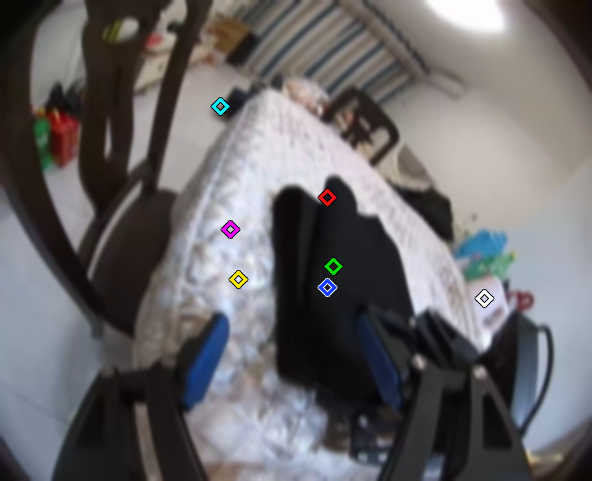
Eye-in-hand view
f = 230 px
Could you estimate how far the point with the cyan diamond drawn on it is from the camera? Roughly 1.629 m
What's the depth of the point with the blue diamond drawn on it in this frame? Roughly 0.154 m
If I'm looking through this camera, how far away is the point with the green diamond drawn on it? Roughly 0.167 m
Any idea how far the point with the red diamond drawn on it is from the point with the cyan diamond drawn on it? Roughly 2.023 m
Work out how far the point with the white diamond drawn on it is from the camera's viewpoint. Roughly 0.522 m
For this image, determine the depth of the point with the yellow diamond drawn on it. Roughly 0.151 m
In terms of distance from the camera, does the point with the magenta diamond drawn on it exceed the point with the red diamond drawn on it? No
